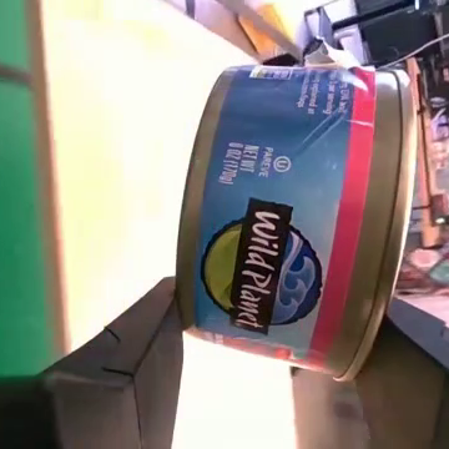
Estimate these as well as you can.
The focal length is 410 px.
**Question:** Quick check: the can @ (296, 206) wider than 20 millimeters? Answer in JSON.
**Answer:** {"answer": true}

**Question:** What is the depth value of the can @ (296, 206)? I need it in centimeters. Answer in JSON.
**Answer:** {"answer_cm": 7.9}

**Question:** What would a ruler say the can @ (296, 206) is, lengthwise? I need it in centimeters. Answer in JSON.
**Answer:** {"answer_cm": 6.5}

